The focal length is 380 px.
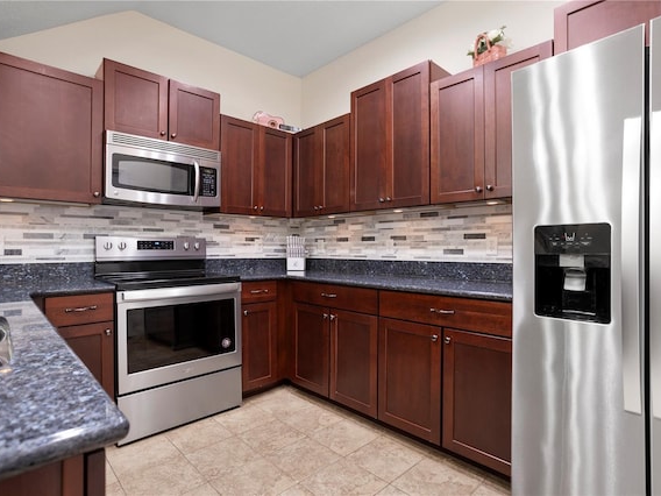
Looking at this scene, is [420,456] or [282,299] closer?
[420,456]

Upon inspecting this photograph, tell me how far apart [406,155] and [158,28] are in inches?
86.3

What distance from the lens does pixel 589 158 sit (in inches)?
52.7

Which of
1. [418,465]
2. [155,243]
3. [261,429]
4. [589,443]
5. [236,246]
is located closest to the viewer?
[589,443]

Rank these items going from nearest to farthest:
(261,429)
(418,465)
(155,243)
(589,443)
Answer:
1. (589,443)
2. (418,465)
3. (261,429)
4. (155,243)

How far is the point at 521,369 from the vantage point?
1.51m

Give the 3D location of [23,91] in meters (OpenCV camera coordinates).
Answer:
(-1.73, -0.88, 2.19)

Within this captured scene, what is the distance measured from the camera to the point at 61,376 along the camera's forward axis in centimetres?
70

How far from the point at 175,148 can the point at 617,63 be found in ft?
8.09

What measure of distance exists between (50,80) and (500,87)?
8.48ft

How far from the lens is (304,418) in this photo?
2541 millimetres

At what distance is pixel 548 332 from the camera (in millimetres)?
1434

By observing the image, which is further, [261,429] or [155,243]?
[155,243]

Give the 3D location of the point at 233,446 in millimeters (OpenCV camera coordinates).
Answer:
(-557, 1139, 2202)

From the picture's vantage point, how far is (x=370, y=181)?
8.92 ft

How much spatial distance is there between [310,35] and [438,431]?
118 inches

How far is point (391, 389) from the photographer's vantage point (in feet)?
7.46

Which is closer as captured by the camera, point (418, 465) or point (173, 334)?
point (418, 465)

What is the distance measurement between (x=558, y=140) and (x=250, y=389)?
98.0 inches

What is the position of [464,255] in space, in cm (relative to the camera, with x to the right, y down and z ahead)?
(90, 5, 255)

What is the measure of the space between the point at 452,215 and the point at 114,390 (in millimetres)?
2366

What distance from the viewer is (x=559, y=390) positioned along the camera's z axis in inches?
55.4

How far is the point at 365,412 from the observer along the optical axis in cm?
242
